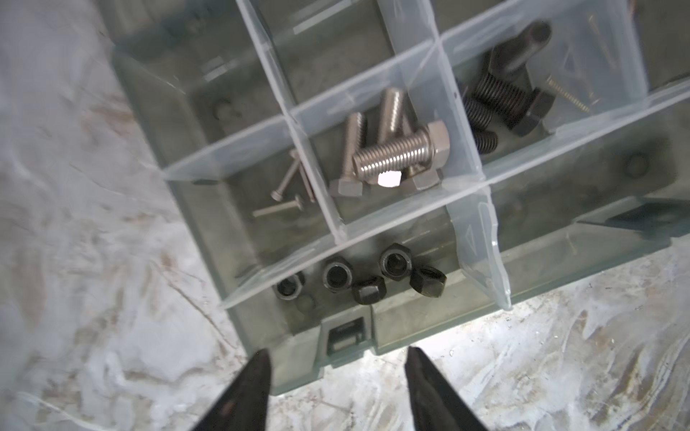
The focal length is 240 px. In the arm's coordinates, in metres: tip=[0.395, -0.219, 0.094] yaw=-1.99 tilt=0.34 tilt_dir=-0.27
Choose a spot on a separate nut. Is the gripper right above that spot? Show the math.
Separate nut: at (367, 291)
Going straight down, the gripper lands at: (343, 289)
Gap right in the image ≈ 0.017 m
Gap up in the image ≈ 0.001 m
Image right, in the arm's axes = (cos(yaw), sin(yaw)) = (cos(-1.99), sin(-1.99)) = (-0.407, -0.913)
Image up, in the arm's axes = (-sin(yaw), cos(yaw)) = (0.913, -0.407)
Move = gap right × image right + gap up × image up = 0.017 × (-0.407, -0.913) + 0.001 × (0.913, -0.407) = (-0.006, -0.016) m
Target = tip + move = (0.395, -0.219) + (-0.006, -0.016) = (0.389, -0.235) m
Length of the move = √((-0.006)² + (-0.016)²) = 0.017 m
Lined up (within 0.02 m)? 0.017 < 0.02, so yes
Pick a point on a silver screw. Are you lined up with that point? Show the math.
Silver screw: at (295, 204)
Going straight down, the gripper lands at: (343, 289)
Gap right in the image ≈ -0.033 m
Gap up in the image ≈ 0.055 m
Image right, in the arm's axes = (cos(yaw), sin(yaw)) = (cos(-1.99), sin(-1.99)) = (-0.407, -0.913)
Image up, in the arm's axes = (-sin(yaw), cos(yaw)) = (0.913, -0.407)
Move = gap right × image right + gap up × image up = -0.033 × (-0.407, -0.913) + 0.055 × (0.913, -0.407) = (0.064, 0.008) m
Target = tip + move = (0.395, -0.219) + (0.064, 0.008) = (0.459, -0.211) m
Length of the move = √(0.064² + 0.008²) = 0.064 m
Lined up (within 0.02 m)? 0.064 ≥ 0.02, so no
